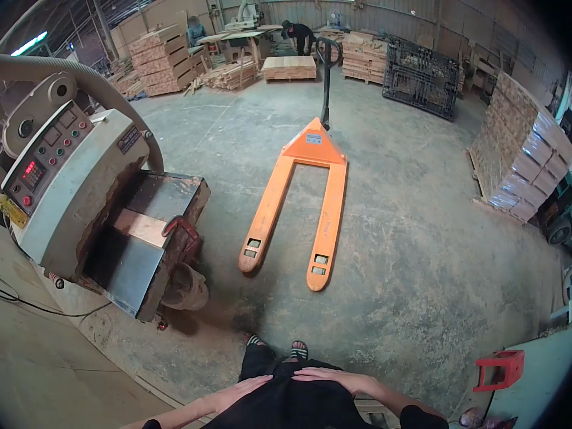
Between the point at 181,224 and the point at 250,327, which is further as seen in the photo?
the point at 250,327

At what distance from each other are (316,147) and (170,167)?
181.9 cm

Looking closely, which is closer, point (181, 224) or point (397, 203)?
point (181, 224)

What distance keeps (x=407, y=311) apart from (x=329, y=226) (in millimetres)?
972

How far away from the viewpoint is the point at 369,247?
1.737 metres

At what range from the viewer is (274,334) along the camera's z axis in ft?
4.597

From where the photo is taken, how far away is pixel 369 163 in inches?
89.60

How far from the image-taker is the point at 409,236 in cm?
176.7

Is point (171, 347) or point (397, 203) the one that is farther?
point (397, 203)

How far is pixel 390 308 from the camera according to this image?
4.753ft

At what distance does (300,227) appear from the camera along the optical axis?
1.867 m

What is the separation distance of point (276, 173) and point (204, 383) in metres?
1.970

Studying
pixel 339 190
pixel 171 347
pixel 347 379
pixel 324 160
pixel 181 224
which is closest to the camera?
pixel 347 379

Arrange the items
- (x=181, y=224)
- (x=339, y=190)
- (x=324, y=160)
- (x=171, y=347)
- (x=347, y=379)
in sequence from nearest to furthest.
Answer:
(x=347, y=379), (x=181, y=224), (x=171, y=347), (x=339, y=190), (x=324, y=160)

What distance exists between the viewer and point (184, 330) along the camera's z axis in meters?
1.416

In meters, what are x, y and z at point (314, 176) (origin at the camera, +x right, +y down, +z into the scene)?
(0.281, -0.370, 2.137)

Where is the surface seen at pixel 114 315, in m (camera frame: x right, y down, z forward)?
(-1.620, 0.987, 1.454)

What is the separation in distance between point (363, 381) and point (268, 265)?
1.352 metres

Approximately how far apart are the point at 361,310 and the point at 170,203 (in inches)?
57.40

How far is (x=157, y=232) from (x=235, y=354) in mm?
1123

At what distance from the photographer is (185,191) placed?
913mm

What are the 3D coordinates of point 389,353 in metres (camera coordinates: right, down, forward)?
(0.806, 1.039, 1.276)

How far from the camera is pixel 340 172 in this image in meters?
2.078
